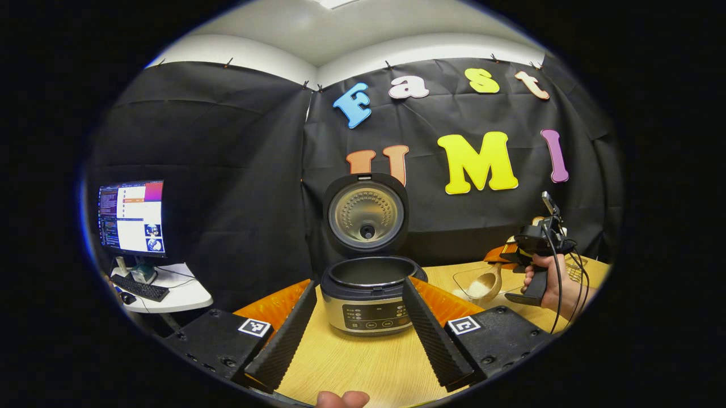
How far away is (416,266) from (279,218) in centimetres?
74.2

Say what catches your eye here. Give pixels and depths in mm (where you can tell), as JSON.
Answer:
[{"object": "wooden table", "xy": [363, 362]}, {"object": "wooden spoon", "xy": [489, 280]}, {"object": "rice cooker", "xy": [371, 295], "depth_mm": 254}, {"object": "monitor", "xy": [131, 216]}, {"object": "orange mat", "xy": [273, 303], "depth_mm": 95}]

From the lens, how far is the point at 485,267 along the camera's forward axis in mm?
545

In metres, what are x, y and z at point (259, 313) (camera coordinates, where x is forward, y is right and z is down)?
(0.078, -0.063, 0.075)

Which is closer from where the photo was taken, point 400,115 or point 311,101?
point 400,115

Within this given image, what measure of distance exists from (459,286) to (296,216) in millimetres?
855

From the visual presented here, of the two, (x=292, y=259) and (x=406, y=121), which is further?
(x=292, y=259)

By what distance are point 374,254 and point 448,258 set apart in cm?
41.2

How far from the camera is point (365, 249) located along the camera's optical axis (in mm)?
470

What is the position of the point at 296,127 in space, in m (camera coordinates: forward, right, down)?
(0.980, -0.413, -0.560)

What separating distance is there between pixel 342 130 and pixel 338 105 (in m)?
0.24

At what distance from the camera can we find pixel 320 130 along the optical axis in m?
1.00

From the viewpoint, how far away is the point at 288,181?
921 millimetres

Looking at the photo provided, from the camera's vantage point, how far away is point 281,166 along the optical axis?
888mm

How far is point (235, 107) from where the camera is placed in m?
0.61

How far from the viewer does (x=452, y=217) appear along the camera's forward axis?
66.6 centimetres

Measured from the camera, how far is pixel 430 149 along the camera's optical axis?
72.1cm

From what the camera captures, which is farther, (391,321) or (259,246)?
(259,246)
